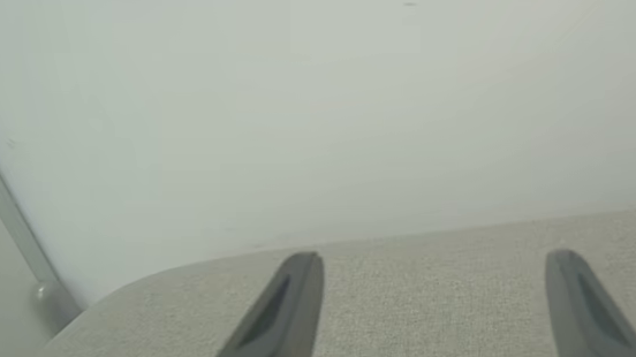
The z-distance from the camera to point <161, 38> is 678 millimetres.
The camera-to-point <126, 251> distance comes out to 831 millimetres.
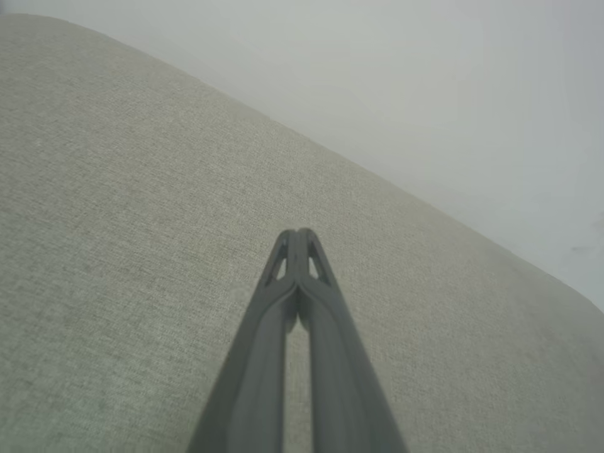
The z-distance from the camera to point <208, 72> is 593 millimetres.
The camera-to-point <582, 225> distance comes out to 695 millimetres.
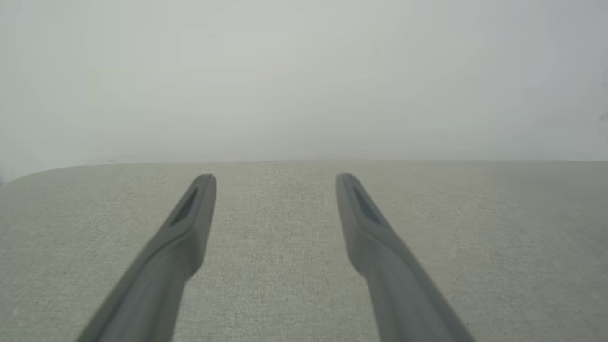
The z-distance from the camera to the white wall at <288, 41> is 551 millimetres.
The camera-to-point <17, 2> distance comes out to 480 millimetres.
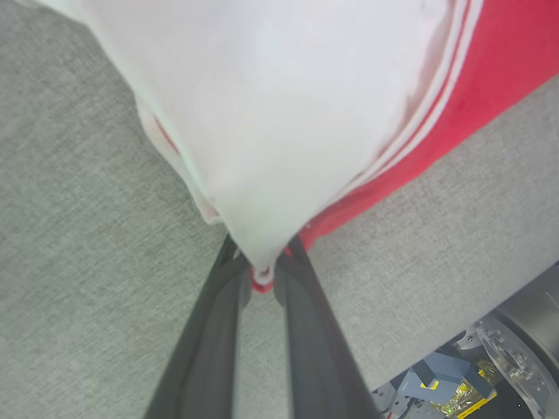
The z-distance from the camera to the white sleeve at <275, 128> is 96 millimetres.
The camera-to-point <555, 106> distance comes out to 118 millimetres.
